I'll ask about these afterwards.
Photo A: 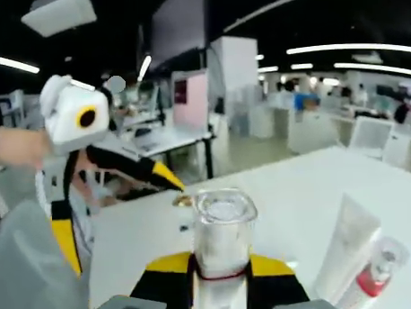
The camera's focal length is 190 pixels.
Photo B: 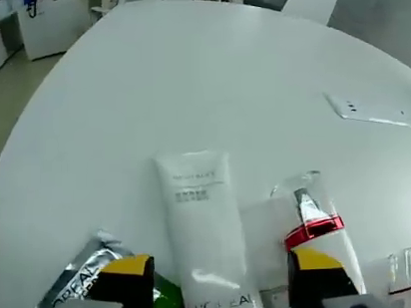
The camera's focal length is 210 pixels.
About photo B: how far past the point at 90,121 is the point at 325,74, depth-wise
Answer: 4.8 in
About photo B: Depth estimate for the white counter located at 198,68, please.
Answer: 11.1 in
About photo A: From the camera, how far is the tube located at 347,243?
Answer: 5.6 in
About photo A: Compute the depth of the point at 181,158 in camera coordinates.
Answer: 99.0 in
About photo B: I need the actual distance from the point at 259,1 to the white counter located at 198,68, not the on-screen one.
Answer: 69.9 in
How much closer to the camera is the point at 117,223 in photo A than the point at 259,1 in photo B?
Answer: 39.9 in
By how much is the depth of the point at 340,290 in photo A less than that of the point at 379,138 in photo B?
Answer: 3.9 in
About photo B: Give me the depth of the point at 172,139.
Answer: 7.8 in
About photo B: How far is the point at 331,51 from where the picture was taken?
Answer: 16.9 in
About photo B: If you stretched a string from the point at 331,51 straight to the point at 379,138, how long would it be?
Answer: 12.6 in
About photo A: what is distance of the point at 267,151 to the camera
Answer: 125.9 in
